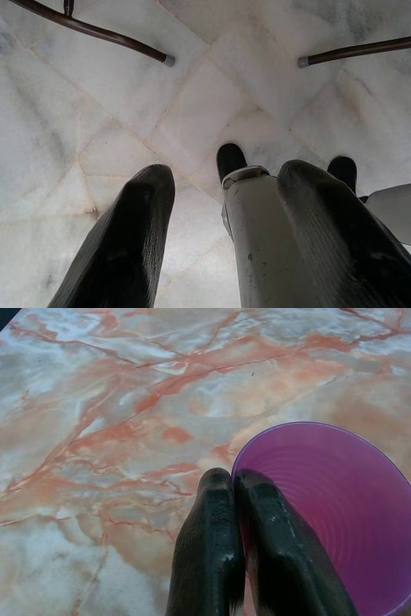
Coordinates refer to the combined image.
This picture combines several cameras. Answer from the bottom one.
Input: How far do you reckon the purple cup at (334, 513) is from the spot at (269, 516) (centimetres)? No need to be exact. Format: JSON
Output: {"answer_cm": 9}
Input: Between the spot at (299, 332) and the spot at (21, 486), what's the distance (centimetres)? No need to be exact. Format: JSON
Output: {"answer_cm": 36}
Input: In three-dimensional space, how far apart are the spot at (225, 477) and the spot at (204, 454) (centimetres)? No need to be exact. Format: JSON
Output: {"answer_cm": 12}
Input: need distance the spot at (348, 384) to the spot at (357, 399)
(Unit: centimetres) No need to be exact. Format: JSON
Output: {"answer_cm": 3}
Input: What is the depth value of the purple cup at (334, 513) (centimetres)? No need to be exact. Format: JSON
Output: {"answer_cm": 13}
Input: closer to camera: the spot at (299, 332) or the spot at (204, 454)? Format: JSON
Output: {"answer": "spot at (204, 454)"}
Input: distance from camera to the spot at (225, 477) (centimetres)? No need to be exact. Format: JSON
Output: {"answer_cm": 9}
